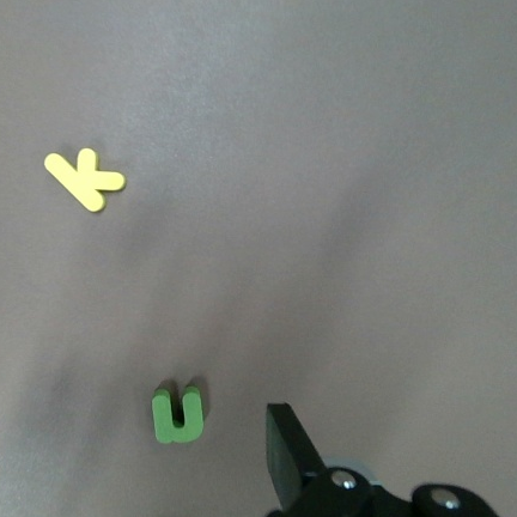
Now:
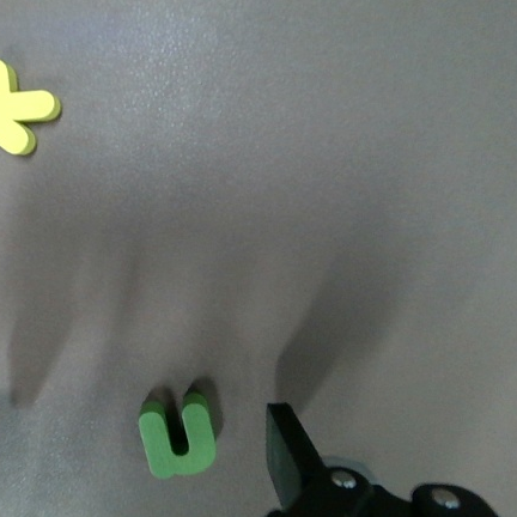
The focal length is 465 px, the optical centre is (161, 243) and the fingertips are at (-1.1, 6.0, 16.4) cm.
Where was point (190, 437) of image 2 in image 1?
[186, 416]
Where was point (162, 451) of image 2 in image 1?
[165, 423]
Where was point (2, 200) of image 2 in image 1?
[76, 239]
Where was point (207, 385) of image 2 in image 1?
[201, 382]
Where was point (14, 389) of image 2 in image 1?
[67, 371]
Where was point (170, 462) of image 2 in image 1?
[170, 432]
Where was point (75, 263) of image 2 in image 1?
[120, 287]
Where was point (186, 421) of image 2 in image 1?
[184, 404]
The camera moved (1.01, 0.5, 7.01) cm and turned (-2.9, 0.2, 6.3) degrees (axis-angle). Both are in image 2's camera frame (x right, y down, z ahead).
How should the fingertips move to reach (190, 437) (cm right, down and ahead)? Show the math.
Same point in image 1: (186, 416)
Lens distortion: small
With the camera's turn undone = (186, 416) rotated by (2.9, -0.2, -6.3) degrees = (201, 386)
Disparity in y = 386 − 437 = -51 px
Pixels from centre = 386 − 243 = 143 px
Depth = (focal length × move down − pixels from centre × move ahead) ÷ disparity = (465 × 0.5 − 143 × 7.01) ÷ (-51) = (232.5 − 1002.43) ÷ (-51) = -769.93 ÷ (-51) = 15.1 cm
Right of the camera = (x − centre x) × depth ÷ focal length = (190 − 161) × 15.1 ÷ 465 = 0.9 cm
Down from the camera = (y − centre y) × depth ÷ focal length = (437 − 243) × 15.1 ÷ 465 = 6.3 cm
Offset = (right, down, depth) − fingertips = (0.9, 6.3, 15.1) − (-1.1, 6.0, 16.4) = (2.0, 0.3, -1.3) cm
Between the fingers? maybe
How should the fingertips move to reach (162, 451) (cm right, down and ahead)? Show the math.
Same point in image 1: (165, 423)
Lens distortion: small
With the camera's turn undone = (165, 423) rotated by (2.9, -0.2, -6.3) degrees = (181, 395)
Disparity in y = 395 − 451 = -56 px
Pixels from centre = 395 − 243 = 152 px
Depth = (focal length × move down − pixels from centre × move ahead) ÷ disparity = (465 × 0.5 − 152 × 7.01) ÷ (-56) = (232.5 − 1065.52) ÷ (-56) = -833.02 ÷ (-56) = 14.9 cm
Right of the camera = (x − centre x) × depth ÷ focal length = (162 − 161) × 14.9 ÷ 465 = 0.0 cm
Down from the camera = (y − centre y) × depth ÷ focal length = (451 − 243) × 14.9 ÷ 465 = 6.7 cm
Offset = (right, down, depth) − fingertips = (0.0, 6.7, 14.9) − (-1.1, 6.0, 16.4) = (1.1, 0.7, -1.5) cm
Between the fingers? yes
